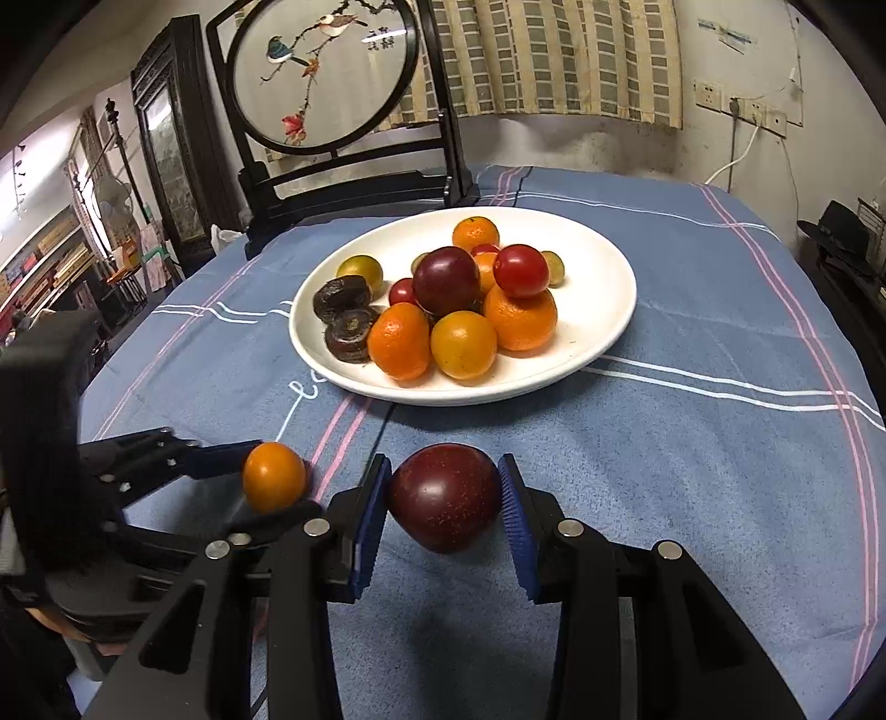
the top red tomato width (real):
2.9 centimeters.
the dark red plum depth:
10.2 centimeters.
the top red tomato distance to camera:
16.6 centimeters.
